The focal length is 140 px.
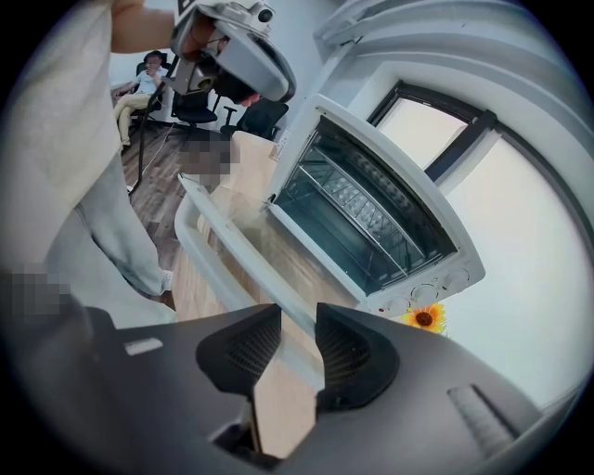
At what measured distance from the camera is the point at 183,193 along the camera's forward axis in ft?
3.378

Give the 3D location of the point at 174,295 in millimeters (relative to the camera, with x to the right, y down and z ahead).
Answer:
(-179, 87, 154)

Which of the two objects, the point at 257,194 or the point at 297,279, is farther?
the point at 257,194

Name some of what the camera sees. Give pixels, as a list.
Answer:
- door handle (224, 237)

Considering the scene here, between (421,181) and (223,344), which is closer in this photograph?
(223,344)

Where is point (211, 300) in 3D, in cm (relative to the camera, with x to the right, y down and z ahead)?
(-13.1, 9.6, 17.8)

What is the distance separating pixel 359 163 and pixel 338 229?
0.218 metres

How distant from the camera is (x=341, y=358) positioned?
0.224ft

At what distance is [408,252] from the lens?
0.903 feet

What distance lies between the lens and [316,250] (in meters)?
0.313

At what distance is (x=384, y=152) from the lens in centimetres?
15.7

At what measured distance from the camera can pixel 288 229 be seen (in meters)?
0.344

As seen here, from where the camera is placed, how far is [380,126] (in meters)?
1.008

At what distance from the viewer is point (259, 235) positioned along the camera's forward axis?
0.959ft

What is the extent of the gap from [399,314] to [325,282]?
0.589 feet

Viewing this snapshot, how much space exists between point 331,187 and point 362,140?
1.011 feet

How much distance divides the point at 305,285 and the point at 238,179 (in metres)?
0.332
